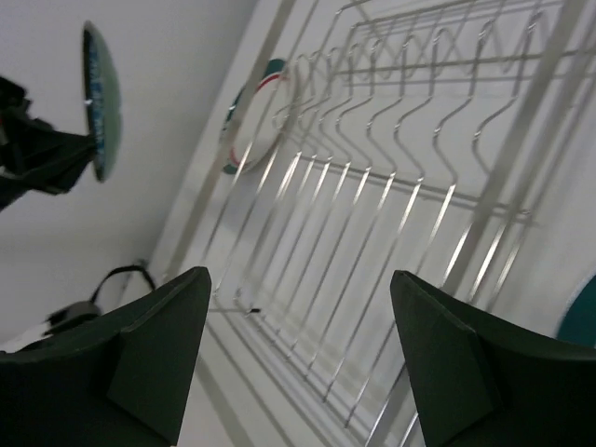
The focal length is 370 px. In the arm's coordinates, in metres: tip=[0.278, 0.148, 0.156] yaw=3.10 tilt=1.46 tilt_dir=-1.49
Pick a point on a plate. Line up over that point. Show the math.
Plate: pixel (100, 79)
Spot straight below the gripper: (486, 345)
Gap right in the image ≈ -0.171 m
Gap up in the image ≈ 0.225 m
Image right, in the arm's axes = (cos(yaw), sin(yaw)) = (cos(3.10), sin(3.10)) = (-0.999, 0.042)
Image up, in the arm's axes = (-sin(yaw), cos(yaw)) = (-0.042, -0.999)
Move = gap right × image right + gap up × image up = -0.171 × (-0.999, 0.042) + 0.225 × (-0.042, -0.999) = (0.161, -0.232) m
Target = tip + move = (0.278, 0.148) + (0.161, -0.232) = (0.439, -0.084) m
Length of the move = √(0.161² + (-0.232)²) = 0.282 m
Already lined up (within 0.02 m)? 0.282 ≥ 0.02, so no
